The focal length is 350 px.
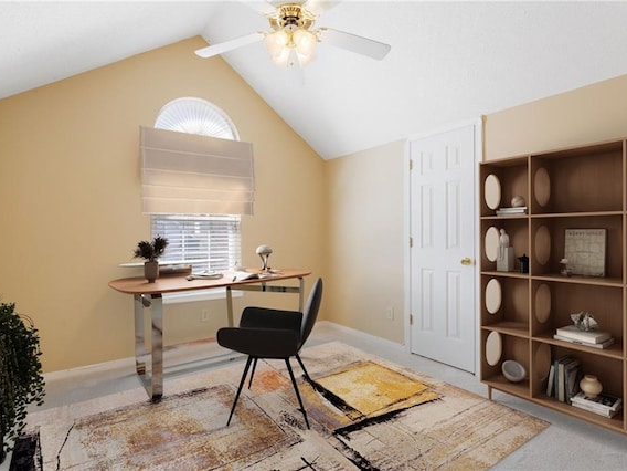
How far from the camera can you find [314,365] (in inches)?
127

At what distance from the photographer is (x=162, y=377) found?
2676 mm

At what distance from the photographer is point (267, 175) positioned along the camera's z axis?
4.20 metres

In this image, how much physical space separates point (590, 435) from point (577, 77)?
7.48 ft

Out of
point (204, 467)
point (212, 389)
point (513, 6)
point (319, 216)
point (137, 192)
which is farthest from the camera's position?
point (319, 216)

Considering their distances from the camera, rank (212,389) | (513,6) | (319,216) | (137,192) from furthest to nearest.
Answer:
(319,216), (137,192), (212,389), (513,6)

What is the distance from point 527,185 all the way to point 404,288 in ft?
4.94

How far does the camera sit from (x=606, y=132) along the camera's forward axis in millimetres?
2333

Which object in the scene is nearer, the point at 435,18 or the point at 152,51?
the point at 435,18

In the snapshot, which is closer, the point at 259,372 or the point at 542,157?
the point at 542,157

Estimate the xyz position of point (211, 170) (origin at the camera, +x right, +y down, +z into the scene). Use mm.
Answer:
(-1108, -699, 3720)

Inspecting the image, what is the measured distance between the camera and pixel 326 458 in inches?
74.5

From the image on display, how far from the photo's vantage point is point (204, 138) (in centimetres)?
369

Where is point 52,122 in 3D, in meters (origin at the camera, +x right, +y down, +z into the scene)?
(-2.28, -0.99, 2.95)

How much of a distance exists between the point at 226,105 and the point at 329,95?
3.93 ft

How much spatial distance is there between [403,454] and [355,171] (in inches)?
119

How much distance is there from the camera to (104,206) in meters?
3.18

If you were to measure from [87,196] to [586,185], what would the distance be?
157 inches

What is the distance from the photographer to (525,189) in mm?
2699

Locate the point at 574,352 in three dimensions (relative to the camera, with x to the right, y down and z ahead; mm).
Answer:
(1839, 822, 2511)

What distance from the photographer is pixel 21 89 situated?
2.78 metres

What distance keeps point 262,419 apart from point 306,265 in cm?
240

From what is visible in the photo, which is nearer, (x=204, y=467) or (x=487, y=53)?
(x=204, y=467)
